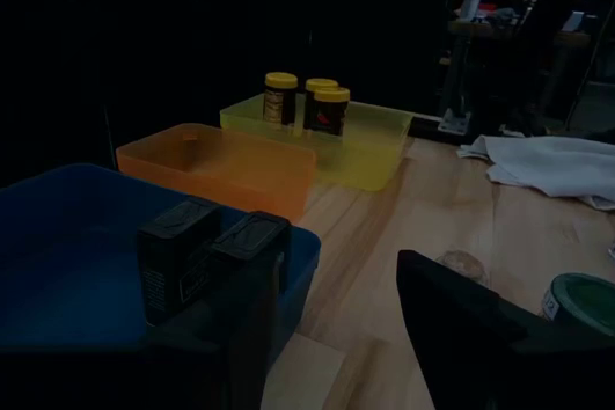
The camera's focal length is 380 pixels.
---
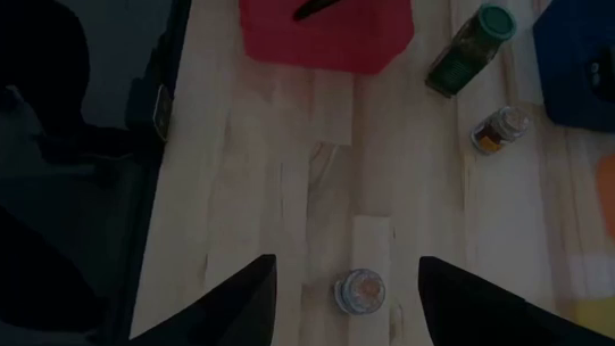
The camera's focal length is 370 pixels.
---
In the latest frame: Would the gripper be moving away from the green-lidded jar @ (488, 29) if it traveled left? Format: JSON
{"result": true}
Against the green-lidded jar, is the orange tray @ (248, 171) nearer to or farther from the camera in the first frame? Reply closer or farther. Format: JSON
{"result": "farther"}
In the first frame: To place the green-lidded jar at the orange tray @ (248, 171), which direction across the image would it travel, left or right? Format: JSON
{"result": "left"}
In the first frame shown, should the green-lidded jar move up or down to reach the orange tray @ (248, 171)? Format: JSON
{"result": "up"}
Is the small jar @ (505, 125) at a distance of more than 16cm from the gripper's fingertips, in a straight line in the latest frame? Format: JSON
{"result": true}
